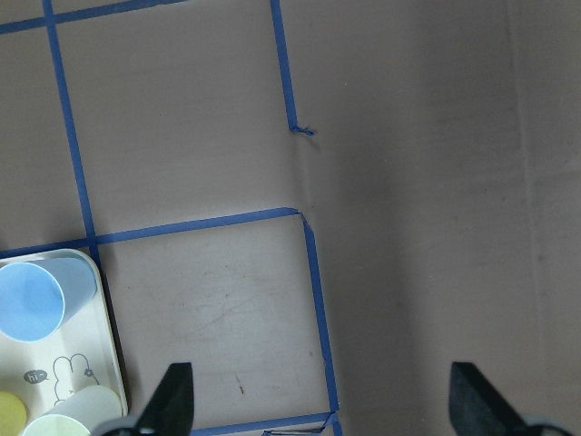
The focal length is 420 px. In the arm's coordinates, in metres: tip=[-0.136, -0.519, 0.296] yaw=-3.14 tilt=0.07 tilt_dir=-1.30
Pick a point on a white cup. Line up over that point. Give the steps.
White cup: at (75, 417)
Spot straight below the gripper: (311, 259)
Error right in the image ≈ -0.231 m
Error up in the image ≈ -0.140 m
Image right, in the arm's axes = (cos(yaw), sin(yaw)) = (cos(-3.14), sin(-3.14)) = (-1.000, -0.002)
Image up, in the arm's axes = (-sin(yaw), cos(yaw)) = (0.002, -1.000)
Move = error right × image right + error up × image up = -0.231 × (-1.000, -0.002) + (-0.140) × (0.002, -1.000) = (0.231, 0.140) m
Goal = tip + move = (-0.136, -0.519) + (0.231, 0.140) = (0.095, -0.379) m
Length of the move = √(0.231² + 0.140²) = 0.270 m
Lined up before moving (within 0.02 m)? 0.270 ≥ 0.02, so no
